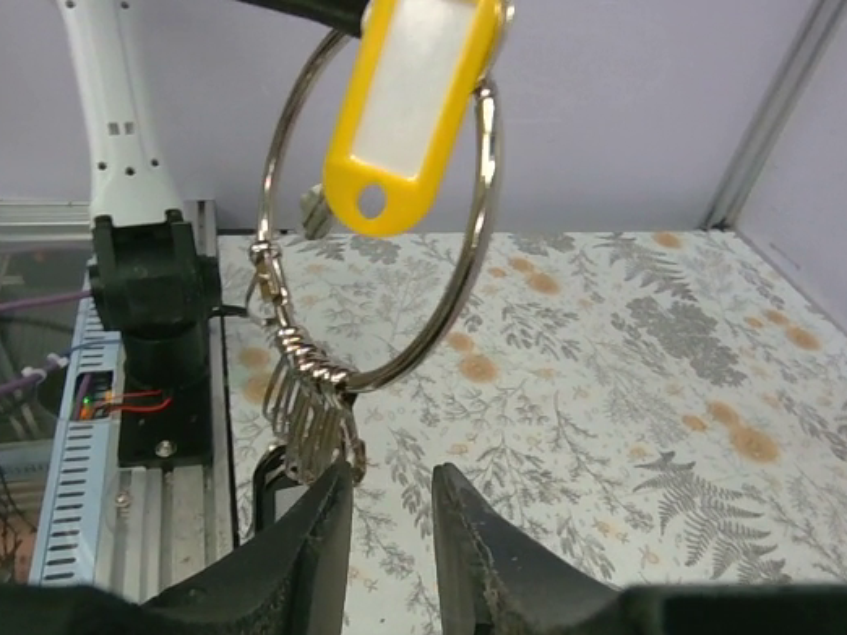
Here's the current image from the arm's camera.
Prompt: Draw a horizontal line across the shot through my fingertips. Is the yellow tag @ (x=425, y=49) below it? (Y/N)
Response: N.

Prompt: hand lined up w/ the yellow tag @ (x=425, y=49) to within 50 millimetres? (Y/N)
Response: N

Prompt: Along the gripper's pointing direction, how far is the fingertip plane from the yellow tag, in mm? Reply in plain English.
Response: The fingertips would come level with the yellow tag after a forward move of 29 millimetres.

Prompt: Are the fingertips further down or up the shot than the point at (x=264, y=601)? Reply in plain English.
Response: In the shot, the fingertips appear further up.

